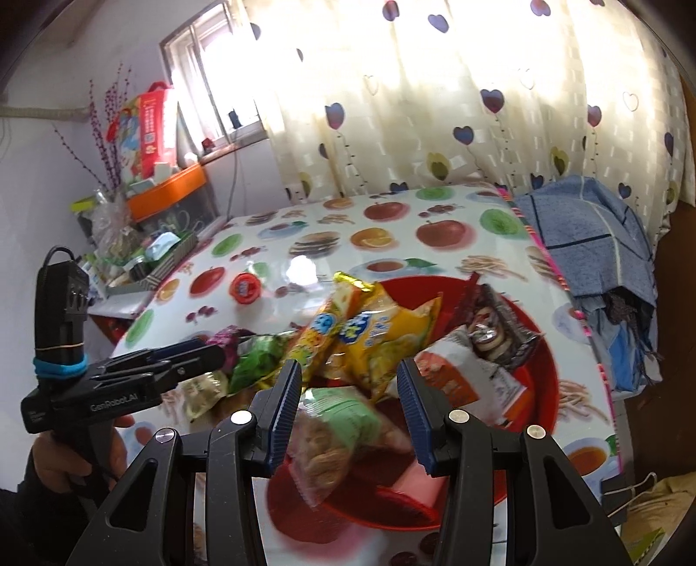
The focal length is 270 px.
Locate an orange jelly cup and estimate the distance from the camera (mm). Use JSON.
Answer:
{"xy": [246, 287], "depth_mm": 374}

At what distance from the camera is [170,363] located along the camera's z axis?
147 millimetres

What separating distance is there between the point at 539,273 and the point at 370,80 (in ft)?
1.65

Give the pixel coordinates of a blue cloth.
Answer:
[587,235]

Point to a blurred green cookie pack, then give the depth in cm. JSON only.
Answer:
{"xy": [335, 435], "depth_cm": 13.7}

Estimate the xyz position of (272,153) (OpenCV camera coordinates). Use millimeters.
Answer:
(-214, -410, 671)

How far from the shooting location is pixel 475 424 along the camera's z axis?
2.78 inches

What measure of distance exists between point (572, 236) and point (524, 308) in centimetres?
32.1

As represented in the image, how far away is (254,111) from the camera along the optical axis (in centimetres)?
61.5

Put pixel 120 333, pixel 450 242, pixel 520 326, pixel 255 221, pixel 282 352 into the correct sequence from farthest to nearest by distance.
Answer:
1. pixel 120 333
2. pixel 255 221
3. pixel 450 242
4. pixel 282 352
5. pixel 520 326

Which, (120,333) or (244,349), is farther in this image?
(120,333)

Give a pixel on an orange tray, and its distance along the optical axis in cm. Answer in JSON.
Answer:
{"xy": [170, 191], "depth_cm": 61.3}

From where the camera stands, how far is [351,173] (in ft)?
2.00

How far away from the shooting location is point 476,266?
32.3 cm

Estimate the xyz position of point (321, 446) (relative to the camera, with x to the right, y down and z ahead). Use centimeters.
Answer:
(-1.5, 8.6, 13.7)

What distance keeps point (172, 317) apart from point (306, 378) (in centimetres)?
35.7

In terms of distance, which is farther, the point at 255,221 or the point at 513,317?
the point at 255,221

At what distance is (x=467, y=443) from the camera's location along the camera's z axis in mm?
62

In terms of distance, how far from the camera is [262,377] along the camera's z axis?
238 mm

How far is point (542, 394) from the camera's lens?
0.501 ft

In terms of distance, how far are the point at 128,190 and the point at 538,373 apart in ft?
3.43

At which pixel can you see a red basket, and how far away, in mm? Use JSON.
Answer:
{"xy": [544, 361], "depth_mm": 157}
